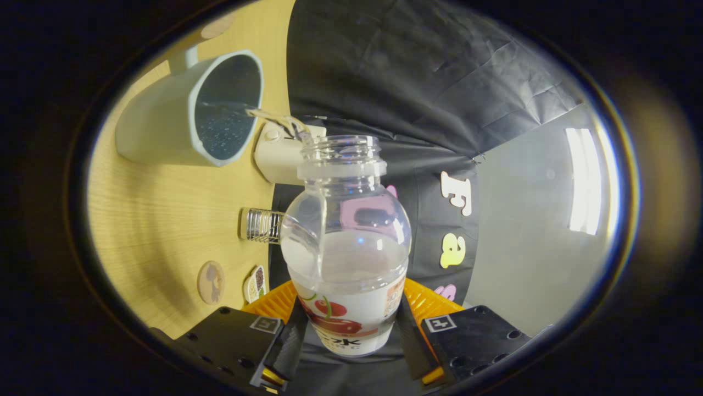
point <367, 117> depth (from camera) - 34.4 inches
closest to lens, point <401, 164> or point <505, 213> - point <401, 164>
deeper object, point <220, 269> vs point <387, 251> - point <220, 269>
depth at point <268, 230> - 13.3 inches
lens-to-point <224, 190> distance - 9.5 inches
